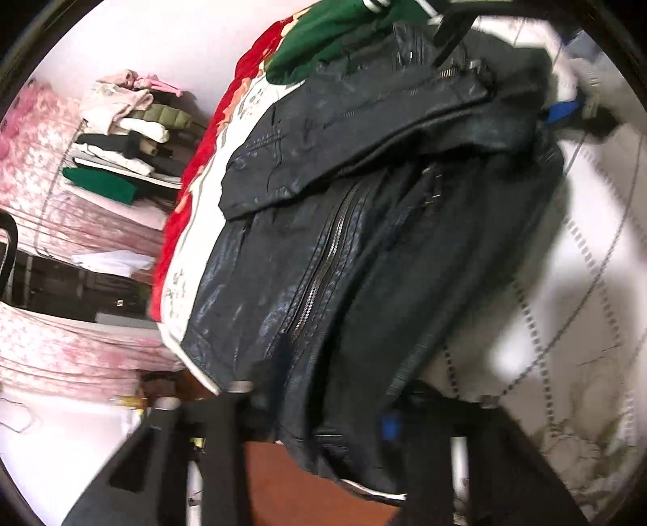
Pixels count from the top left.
* **farther target (the spot at (178,378), the spot at (429,189)):** The spot at (178,378)
* **sensor-to-spot at (273,90) distance:** 0.428 meters
* **estimated depth of the spot at (260,199):** 0.279 meters
* **the spot at (234,233) depth estimate:** 0.321 meters
* **the spot at (195,283) z-depth:** 0.418 meters
* **depth at the spot at (471,390):** 0.122 meters
* **Euclidean the spot at (178,378)–the spot at (234,233):** 1.930 meters
